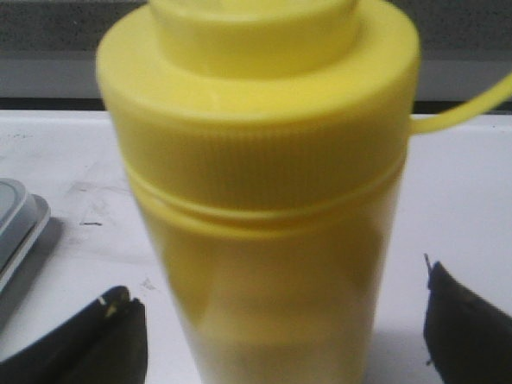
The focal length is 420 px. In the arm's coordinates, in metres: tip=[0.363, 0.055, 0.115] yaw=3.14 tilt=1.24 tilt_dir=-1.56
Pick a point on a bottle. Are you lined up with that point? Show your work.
Bottle: at (268, 207)
Where the gripper would land if lowered straight down: (284, 313)
Gap right in the picture: about 0.000 m
Gap up in the picture: about -0.011 m, after correcting for the viewing angle (in raw pixels, the point is above the landing spot)
Picture right, in the arm's axes = (cos(yaw), sin(yaw)) = (cos(3.14), sin(3.14)) = (-1.000, 0.002)
Picture up, in the arm's axes = (-sin(yaw), cos(yaw)) = (-0.002, -1.000)
Move = gap right * picture right + gap up * picture up = 0.000 * (-1.000, 0.002) + (-0.011) * (-0.002, -1.000) = (0.000, 0.011) m
Goal = tip + move = (0.363, 0.055) + (0.000, 0.011) = (0.363, 0.066) m
Distance to move = sqrt(0.000^2 + 0.011^2) = 0.011 m
Lined up (within 0.02 m)? 0.011 < 0.02, so yes
